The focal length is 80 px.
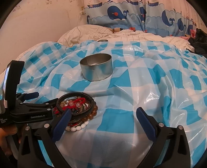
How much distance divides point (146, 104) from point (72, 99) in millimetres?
157

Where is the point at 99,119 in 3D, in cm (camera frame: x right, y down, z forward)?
(-0.8, 5.9, 13.4)

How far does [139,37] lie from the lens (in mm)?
553

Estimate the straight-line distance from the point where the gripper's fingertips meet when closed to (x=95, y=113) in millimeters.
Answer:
27

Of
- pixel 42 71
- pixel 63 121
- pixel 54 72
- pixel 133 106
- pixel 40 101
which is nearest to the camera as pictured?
pixel 63 121

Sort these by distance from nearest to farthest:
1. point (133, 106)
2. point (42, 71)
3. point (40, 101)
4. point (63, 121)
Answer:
point (63, 121) < point (133, 106) < point (40, 101) < point (42, 71)

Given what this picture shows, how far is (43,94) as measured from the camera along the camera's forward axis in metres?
0.214

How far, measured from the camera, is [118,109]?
0.146m

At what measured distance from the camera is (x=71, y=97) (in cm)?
17.8

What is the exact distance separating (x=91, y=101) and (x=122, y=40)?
64.0 cm

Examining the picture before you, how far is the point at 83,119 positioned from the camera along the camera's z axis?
5.14 inches

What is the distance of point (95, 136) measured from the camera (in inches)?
3.96

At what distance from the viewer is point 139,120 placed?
0.314 ft

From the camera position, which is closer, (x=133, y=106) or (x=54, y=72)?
(x=133, y=106)

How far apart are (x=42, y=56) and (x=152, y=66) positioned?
1.760 feet

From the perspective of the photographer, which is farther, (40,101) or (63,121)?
(40,101)

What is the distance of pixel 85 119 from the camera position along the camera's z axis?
0.131m

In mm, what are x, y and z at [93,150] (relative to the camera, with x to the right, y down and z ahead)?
(-14, 91, 85)

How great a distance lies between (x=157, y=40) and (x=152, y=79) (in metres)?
0.632

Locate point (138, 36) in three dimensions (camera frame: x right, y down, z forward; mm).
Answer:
(306, -445, 559)

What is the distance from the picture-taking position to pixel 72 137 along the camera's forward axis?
0.348ft

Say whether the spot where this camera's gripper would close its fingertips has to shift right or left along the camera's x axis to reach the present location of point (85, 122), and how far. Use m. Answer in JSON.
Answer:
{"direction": "left", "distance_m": 0.036}

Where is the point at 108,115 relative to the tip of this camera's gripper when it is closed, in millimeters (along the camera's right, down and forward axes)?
(7, 16, 9)

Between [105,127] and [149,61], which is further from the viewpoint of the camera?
[149,61]

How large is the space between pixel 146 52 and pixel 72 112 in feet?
1.145

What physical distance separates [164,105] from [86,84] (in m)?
0.191

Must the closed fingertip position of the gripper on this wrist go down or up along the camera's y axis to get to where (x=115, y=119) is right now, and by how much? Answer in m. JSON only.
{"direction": "down", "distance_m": 0.019}
